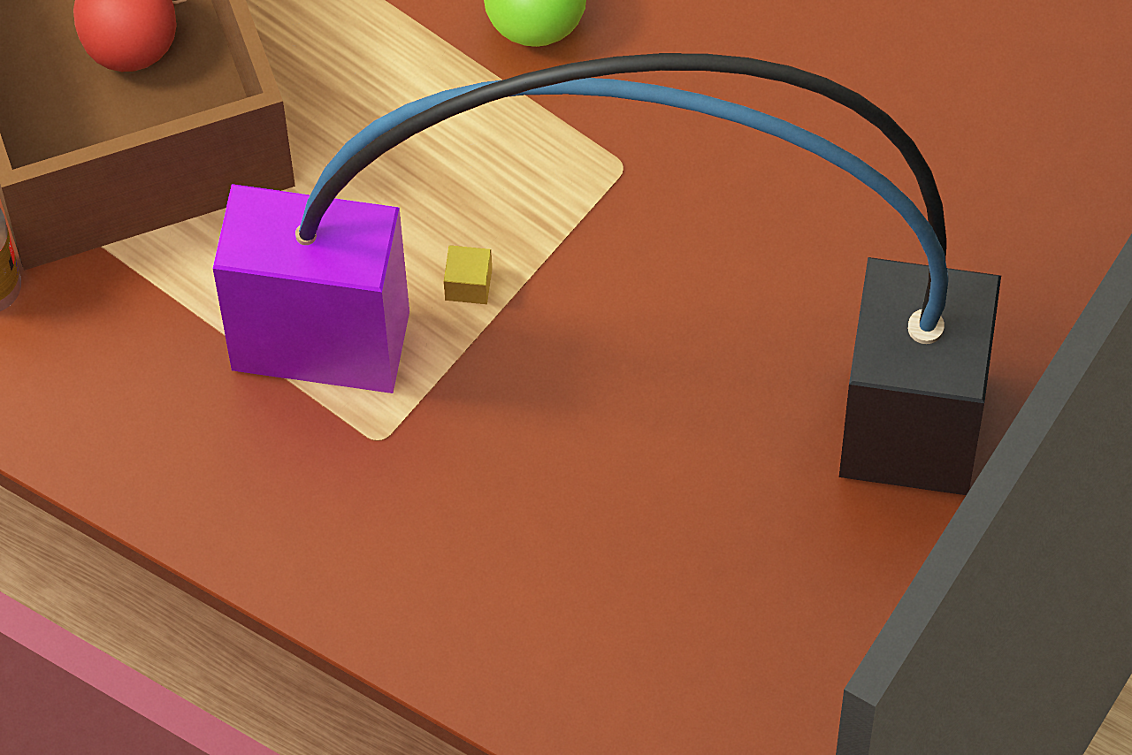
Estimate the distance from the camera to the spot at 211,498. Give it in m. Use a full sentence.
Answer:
The spot at 211,498 appears at a camera distance of 2.88 m.
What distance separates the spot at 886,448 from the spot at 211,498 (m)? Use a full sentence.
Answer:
Measured point to point, the spot at 886,448 and the spot at 211,498 are 0.46 m apart.
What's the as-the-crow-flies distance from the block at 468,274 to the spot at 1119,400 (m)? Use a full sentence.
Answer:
As the crow flies, the block at 468,274 to the spot at 1119,400 is 0.53 m.
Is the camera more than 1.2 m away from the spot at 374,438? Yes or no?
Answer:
Yes
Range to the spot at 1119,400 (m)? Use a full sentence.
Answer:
From the viewpoint of this photo, the spot at 1119,400 is 2.59 m away.
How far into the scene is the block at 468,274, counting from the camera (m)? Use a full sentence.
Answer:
The estimated depth of the block at 468,274 from the camera is 2.92 m.
